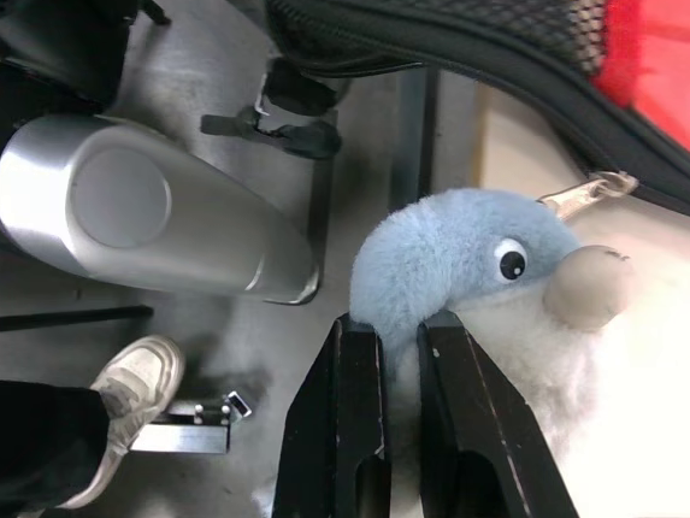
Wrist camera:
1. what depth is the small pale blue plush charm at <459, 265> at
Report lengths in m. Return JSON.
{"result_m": 0.096}
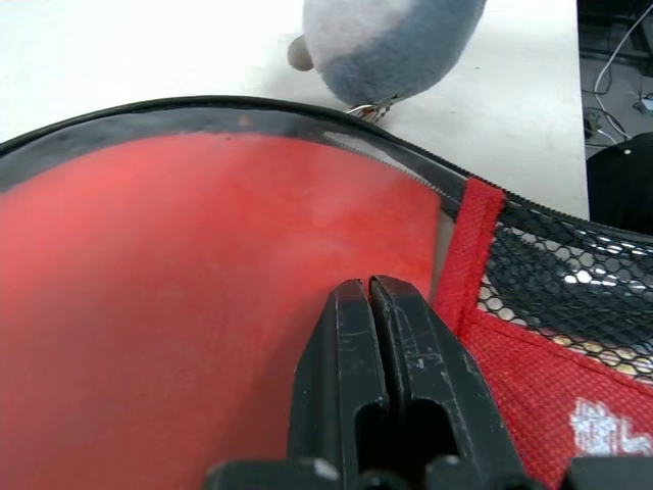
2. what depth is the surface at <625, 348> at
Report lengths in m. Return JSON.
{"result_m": 0.098}
